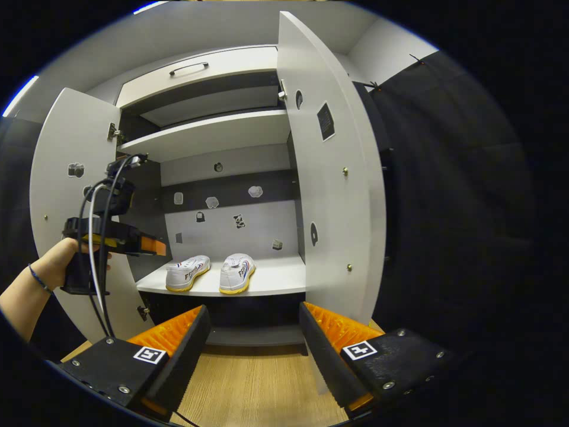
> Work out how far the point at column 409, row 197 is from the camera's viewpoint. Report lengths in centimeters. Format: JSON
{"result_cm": 82.1}
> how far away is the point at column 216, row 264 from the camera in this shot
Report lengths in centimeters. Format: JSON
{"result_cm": 59.9}
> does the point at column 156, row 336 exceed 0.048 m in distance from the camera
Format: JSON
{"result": true}
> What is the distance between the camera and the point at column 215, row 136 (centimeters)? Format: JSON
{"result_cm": 48.9}
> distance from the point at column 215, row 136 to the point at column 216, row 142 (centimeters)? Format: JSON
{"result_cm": 5.0}
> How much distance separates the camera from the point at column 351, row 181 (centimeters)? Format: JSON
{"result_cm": 16.0}
